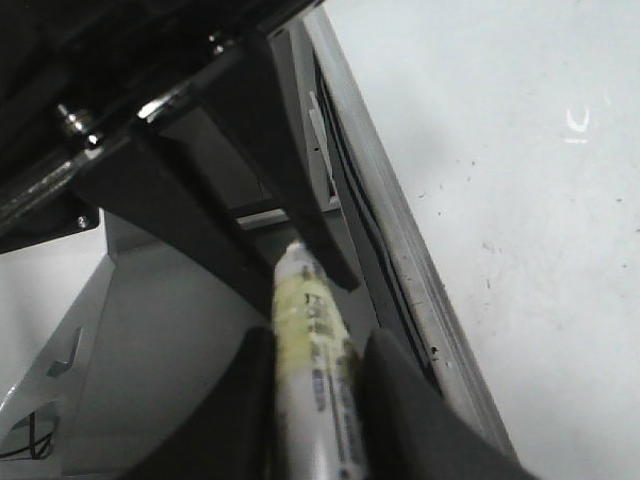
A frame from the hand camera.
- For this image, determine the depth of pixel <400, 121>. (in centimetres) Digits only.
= 29.2
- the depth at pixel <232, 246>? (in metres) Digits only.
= 0.138
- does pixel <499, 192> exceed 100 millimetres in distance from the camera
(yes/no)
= yes
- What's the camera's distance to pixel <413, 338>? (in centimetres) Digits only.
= 25.3
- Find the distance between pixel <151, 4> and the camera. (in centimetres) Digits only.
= 11.4
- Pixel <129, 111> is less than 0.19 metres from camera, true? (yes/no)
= yes
